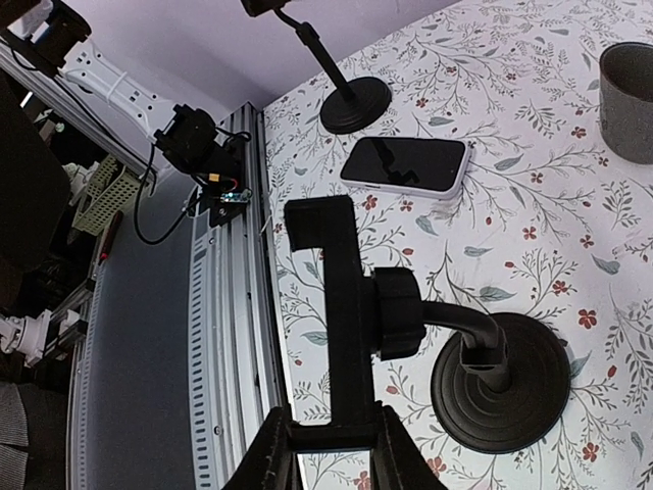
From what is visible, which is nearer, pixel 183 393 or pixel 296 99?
pixel 183 393

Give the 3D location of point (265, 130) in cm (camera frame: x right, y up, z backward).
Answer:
(-11.1, 20.2, -59.4)

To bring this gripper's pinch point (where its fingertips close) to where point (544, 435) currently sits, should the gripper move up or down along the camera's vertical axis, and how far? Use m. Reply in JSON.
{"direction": "down", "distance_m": 0.088}

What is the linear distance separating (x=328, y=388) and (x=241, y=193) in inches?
12.51

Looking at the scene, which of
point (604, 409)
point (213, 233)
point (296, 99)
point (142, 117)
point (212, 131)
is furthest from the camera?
point (296, 99)

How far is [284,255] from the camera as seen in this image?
419 mm

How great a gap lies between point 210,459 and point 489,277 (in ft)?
1.16

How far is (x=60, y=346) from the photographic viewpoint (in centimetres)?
65.7

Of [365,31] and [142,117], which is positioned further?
[365,31]

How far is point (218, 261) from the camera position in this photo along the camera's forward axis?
478 mm

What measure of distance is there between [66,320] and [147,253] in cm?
40.2

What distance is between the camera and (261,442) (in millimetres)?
71

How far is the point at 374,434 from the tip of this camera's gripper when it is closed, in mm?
22

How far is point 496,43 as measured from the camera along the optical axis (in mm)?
409

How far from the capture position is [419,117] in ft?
1.36

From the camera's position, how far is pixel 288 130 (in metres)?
0.55

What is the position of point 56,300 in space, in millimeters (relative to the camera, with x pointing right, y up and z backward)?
(-2370, -499, -2373)

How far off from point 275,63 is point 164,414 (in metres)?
0.65

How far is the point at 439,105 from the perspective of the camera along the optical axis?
0.41 meters

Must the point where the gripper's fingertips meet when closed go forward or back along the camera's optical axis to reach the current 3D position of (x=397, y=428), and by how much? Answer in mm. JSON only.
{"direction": "back", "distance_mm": 17}

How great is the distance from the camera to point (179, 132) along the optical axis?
1.470 ft

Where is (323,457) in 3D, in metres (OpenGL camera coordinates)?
(-0.004, -0.195, -0.276)

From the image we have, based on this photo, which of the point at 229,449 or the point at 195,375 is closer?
the point at 229,449

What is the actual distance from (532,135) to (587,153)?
6.5 cm

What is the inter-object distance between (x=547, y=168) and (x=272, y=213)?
34.3cm

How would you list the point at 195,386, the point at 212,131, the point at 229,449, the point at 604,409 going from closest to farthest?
the point at 604,409 < the point at 229,449 < the point at 195,386 < the point at 212,131

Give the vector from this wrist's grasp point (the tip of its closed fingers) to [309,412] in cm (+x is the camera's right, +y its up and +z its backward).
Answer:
(-1.9, -10.9, -21.2)
